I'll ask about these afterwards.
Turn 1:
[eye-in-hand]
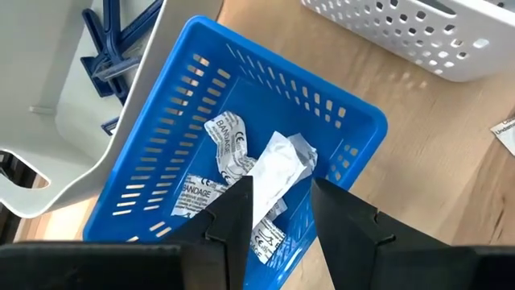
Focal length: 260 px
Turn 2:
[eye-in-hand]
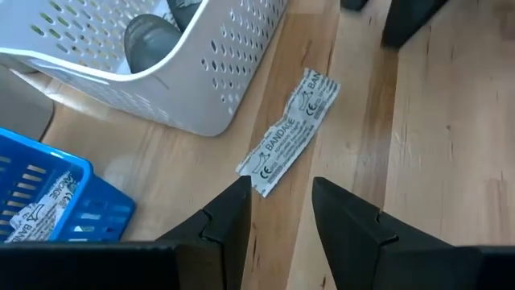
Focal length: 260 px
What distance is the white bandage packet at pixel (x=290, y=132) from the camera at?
The white bandage packet at pixel (x=290, y=132) sits about 17.2cm away.

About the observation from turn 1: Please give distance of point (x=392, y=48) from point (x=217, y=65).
I get 10.5cm.

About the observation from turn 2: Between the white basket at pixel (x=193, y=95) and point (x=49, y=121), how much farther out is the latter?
The gap is 9.7cm.

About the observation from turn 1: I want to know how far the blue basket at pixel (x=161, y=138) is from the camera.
The depth is 16.4cm.

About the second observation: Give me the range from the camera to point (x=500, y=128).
14.5cm or so.

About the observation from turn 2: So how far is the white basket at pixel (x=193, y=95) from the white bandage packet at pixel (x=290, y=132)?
Around 6.8cm, point to point.

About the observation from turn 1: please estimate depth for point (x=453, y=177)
Somewhere near 14.7cm.

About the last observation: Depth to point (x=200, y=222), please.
It's 6.7cm away.

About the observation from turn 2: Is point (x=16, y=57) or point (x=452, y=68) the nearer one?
Point (x=16, y=57), I think.

